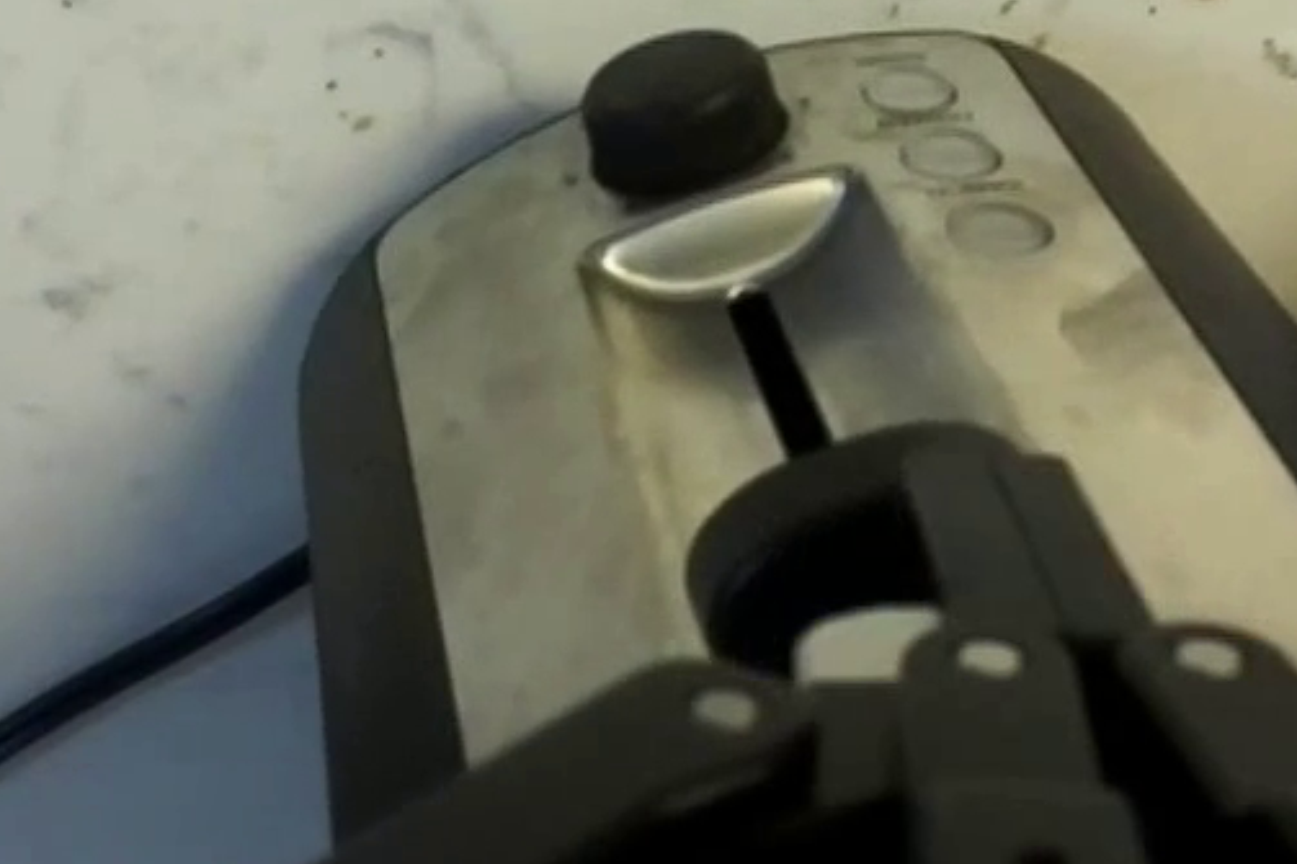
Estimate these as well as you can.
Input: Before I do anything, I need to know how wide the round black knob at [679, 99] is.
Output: Somewhere near 2.7 centimeters.
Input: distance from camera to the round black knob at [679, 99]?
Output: That's 26.0 centimeters.
